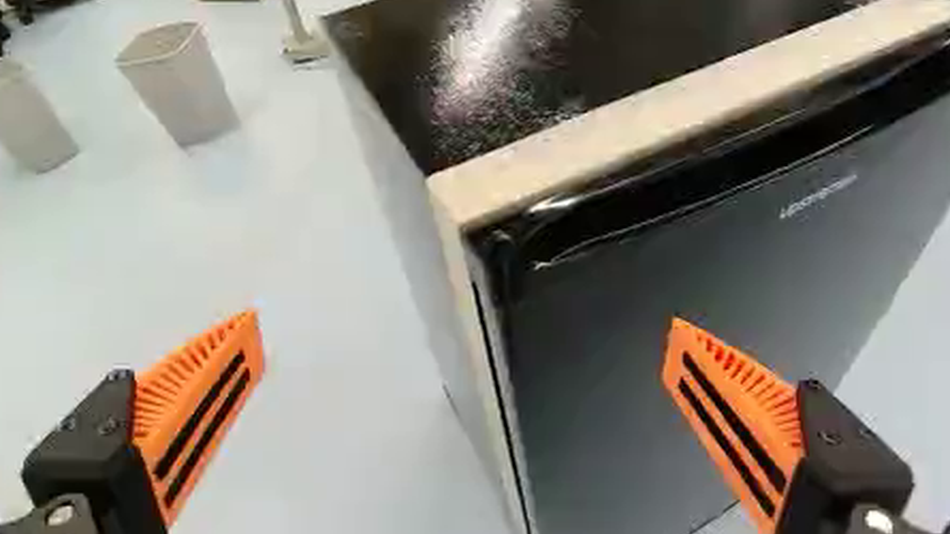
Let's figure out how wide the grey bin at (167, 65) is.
26.7 centimeters
